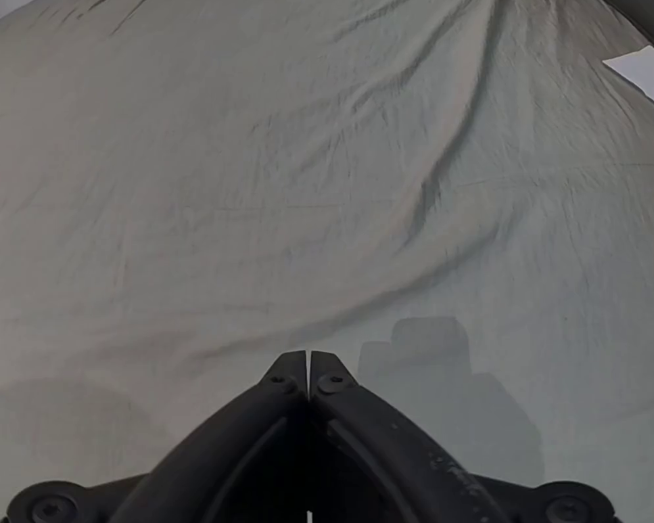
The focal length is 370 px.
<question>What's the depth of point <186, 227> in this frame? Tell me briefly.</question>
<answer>The camera is separated from point <186, 227> by 12.7 inches.</answer>
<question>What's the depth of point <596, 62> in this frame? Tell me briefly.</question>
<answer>The camera is separated from point <596, 62> by 14.7 inches.</answer>
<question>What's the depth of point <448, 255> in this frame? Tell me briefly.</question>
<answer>The camera is separated from point <448, 255> by 11.1 inches.</answer>
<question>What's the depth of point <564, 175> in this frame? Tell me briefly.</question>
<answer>The camera is separated from point <564, 175> by 11.8 inches.</answer>
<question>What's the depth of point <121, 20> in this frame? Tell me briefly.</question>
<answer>The camera is separated from point <121, 20> by 23.3 inches.</answer>
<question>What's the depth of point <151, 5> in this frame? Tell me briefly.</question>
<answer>The camera is separated from point <151, 5> by 23.6 inches.</answer>
